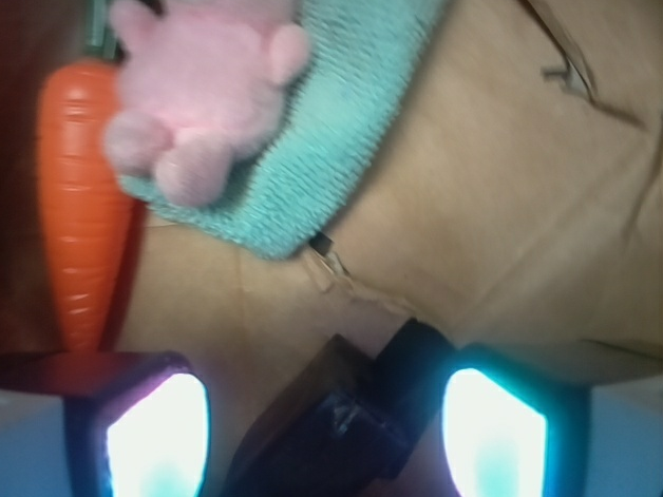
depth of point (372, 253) around 11.8cm
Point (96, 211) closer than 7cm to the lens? nope
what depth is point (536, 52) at around 10.9cm
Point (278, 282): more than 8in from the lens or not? nope
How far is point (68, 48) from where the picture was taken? around 10.7cm
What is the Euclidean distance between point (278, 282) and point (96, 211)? around 5.8cm
